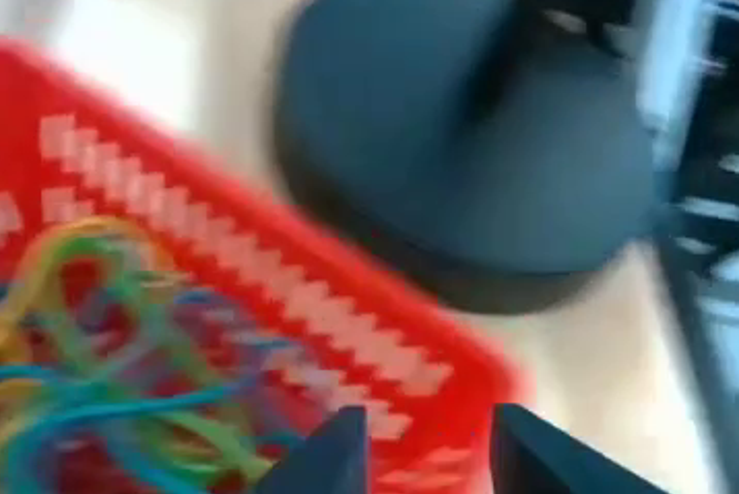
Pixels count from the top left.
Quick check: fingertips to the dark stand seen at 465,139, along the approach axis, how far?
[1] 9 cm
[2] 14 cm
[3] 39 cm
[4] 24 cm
2
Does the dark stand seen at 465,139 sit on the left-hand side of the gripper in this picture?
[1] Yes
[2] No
2
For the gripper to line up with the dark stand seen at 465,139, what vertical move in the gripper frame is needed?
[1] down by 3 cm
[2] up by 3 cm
2
